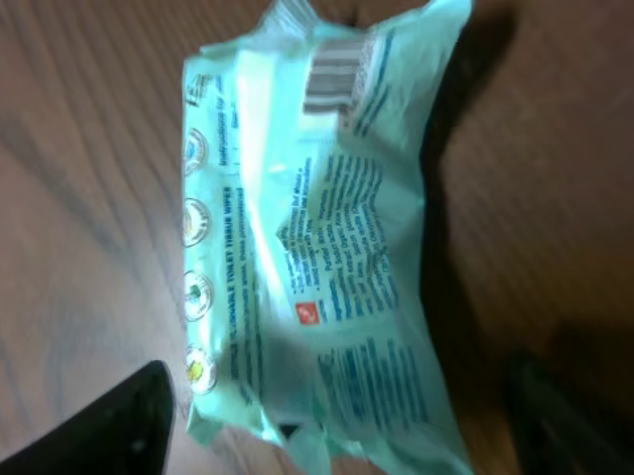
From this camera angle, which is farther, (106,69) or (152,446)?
(106,69)

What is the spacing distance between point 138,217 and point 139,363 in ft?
0.171

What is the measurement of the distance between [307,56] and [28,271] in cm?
14.3

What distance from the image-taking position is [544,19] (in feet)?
0.371

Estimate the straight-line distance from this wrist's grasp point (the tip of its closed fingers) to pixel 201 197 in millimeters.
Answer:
52

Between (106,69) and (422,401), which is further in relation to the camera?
(106,69)

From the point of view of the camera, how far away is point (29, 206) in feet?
0.548

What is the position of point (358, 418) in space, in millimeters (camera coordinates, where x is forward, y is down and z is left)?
(90, 38, -9)

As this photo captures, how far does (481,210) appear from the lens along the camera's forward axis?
119mm

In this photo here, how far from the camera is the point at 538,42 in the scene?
11.4cm

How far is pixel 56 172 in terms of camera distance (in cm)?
16.3

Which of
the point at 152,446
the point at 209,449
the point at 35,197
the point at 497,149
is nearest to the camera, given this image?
the point at 152,446

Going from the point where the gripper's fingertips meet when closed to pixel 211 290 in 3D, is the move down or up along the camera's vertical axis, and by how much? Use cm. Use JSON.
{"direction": "up", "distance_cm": 2.3}

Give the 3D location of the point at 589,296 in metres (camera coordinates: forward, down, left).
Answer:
(0.111, 0.016, -0.072)

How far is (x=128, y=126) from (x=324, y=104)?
9.3 centimetres

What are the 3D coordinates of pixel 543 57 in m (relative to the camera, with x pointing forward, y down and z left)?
(0.113, -0.049, -0.061)

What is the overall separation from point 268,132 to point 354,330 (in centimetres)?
4.7

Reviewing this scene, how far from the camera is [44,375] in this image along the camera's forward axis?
16.6 cm

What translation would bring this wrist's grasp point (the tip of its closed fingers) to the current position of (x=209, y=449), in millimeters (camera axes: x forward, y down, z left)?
(50, 37, 38)

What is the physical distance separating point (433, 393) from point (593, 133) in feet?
0.260

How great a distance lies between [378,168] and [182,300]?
86mm

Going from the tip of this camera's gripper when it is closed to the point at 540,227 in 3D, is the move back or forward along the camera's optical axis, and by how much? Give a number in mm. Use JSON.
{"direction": "forward", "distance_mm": 19}

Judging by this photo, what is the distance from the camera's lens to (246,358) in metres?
0.092

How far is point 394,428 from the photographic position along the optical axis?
0.298ft

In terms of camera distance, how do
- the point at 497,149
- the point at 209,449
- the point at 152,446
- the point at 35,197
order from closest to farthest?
1. the point at 152,446
2. the point at 497,149
3. the point at 209,449
4. the point at 35,197

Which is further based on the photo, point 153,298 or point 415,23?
point 153,298

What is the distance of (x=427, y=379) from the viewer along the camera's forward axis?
9.5cm
